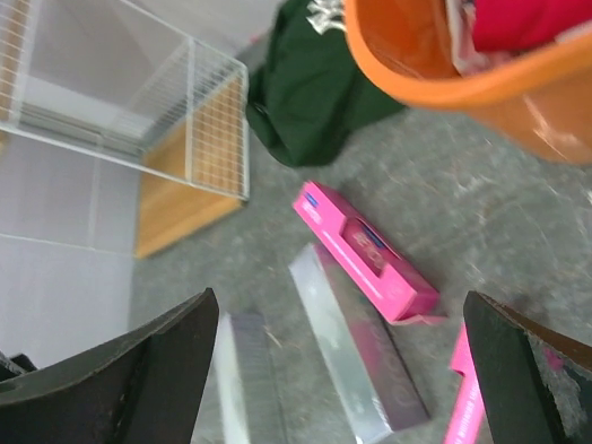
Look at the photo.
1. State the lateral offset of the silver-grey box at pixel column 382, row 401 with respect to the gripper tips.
2.8 centimetres right.
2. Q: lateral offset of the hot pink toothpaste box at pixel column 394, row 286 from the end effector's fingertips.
3.9 centimetres right.
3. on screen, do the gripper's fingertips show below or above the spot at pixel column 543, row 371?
Above.
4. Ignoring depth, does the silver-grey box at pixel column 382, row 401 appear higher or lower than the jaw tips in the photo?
Lower.
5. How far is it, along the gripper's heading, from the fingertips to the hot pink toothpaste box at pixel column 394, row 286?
10.9 centimetres.
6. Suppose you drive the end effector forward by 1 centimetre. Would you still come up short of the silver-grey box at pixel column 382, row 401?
Yep.
